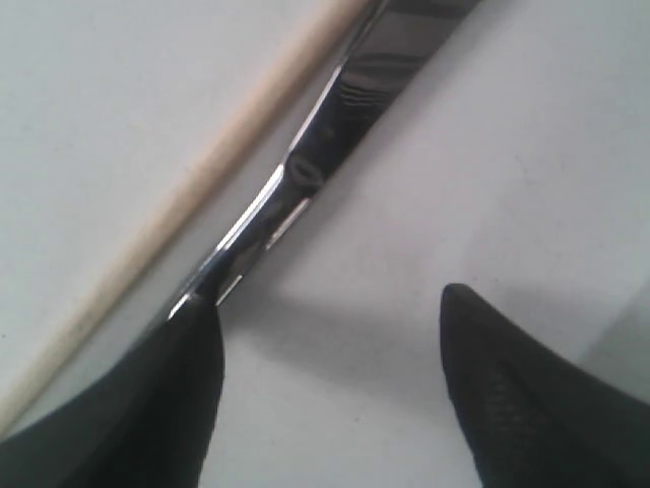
Pixel (84, 275) is at a depth of 12.9 cm.
The depth at pixel (538, 130) is 12.3 cm.
In camera coordinates, pixel (17, 236) has a depth of 12.5 cm.
The depth of pixel (614, 256) is 13.7 cm.
The camera sees pixel (610, 111) at a depth of 12.2 cm.
